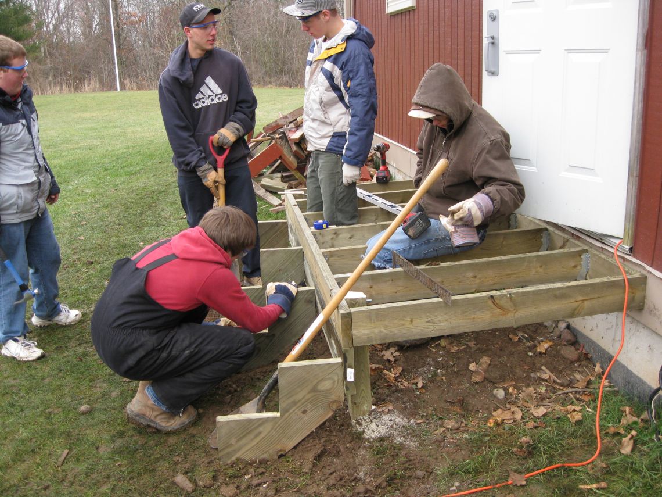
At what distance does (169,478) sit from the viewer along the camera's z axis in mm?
3137

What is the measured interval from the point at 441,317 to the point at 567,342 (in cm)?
135

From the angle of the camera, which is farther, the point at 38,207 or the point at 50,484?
the point at 38,207

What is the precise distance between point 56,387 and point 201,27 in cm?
291

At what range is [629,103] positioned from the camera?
10.8 feet

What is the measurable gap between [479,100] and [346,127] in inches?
52.5

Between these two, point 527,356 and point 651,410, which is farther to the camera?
point 527,356

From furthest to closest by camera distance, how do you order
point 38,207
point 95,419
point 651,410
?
point 38,207 > point 95,419 > point 651,410

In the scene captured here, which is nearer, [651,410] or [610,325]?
[651,410]

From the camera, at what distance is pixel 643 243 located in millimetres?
3346

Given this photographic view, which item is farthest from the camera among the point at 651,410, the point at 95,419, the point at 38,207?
the point at 38,207

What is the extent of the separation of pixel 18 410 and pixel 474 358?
9.84 feet

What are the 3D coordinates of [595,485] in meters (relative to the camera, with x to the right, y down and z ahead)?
(1.25, 1.12, 2.83)

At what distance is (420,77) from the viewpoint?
7.17 metres

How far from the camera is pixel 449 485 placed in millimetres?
2932

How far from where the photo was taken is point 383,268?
172 inches

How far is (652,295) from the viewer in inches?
130

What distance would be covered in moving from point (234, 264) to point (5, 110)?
220cm

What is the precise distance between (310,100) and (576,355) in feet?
9.12

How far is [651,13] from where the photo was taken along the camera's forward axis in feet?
10.1

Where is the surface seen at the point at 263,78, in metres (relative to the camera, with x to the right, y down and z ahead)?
(-3.78, -9.48, 33.56)

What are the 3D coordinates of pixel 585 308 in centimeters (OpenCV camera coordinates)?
(144, 34, 341)

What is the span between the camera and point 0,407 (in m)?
3.88
